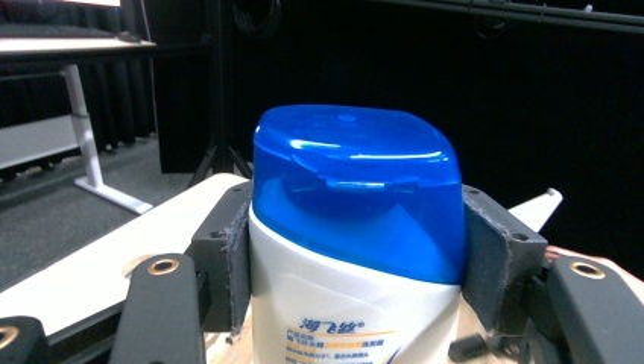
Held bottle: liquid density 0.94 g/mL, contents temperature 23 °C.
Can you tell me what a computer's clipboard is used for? It temporarily stores copied or cut data so that it can be pasted elsewhere.
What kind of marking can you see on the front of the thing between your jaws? Printed Chinese characters
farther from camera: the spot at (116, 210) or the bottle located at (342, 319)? spot at (116, 210)
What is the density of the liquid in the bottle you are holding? 0.94 g/mL
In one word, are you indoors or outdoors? Indoors
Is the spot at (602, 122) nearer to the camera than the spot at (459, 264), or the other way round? spot at (459, 264)
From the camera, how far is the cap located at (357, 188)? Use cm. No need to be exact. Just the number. 7
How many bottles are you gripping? You are gripping one bottle.
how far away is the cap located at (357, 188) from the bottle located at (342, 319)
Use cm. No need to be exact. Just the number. 3
